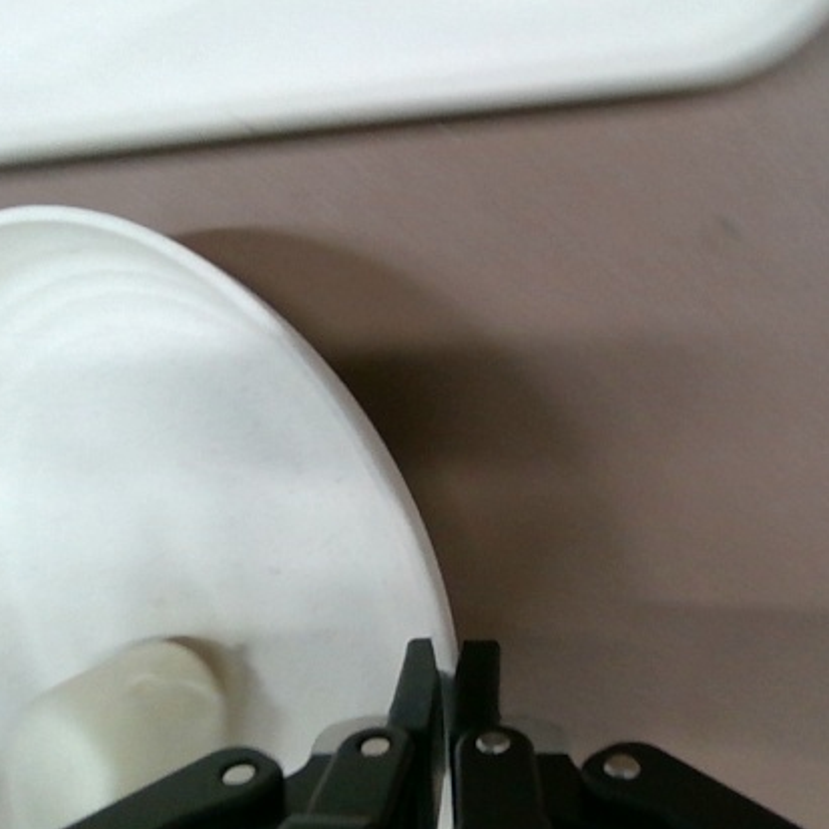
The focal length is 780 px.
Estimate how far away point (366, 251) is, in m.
0.188
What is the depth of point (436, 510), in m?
0.194
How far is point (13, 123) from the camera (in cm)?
20.2
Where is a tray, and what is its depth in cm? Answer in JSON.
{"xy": [358, 17], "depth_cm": 17.5}
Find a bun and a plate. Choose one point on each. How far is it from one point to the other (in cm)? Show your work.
Bun: at (109, 729), depth ≈ 18.3 cm
Plate: at (99, 458), depth ≈ 19.4 cm
Offset across the image ≈ 6.4 cm
Depth offset = 19.4 - 18.3 = 1.1 cm
Straight-line distance = √(offset across the image² + depth offset²) = √(6.4² + 1.1²) = 6.5 cm
